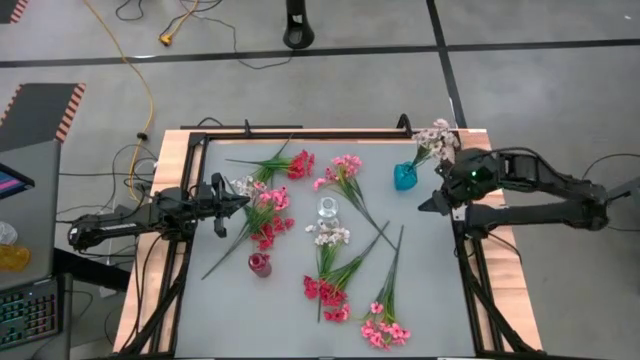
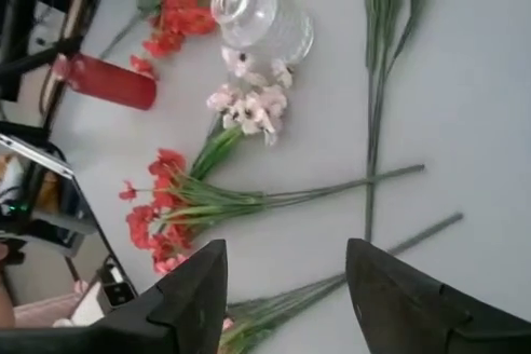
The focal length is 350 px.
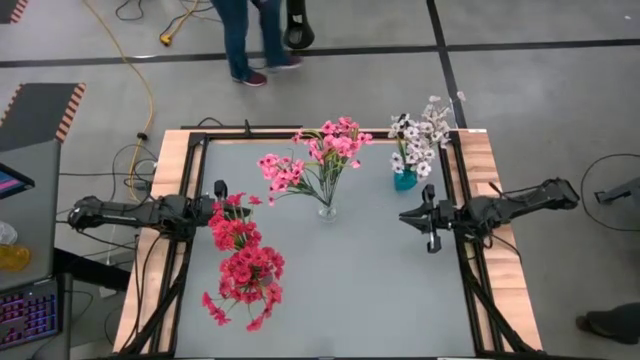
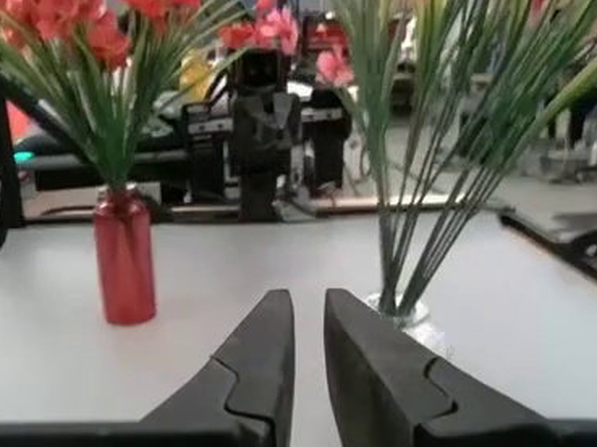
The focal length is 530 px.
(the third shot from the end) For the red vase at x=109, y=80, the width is 5.0 cm.
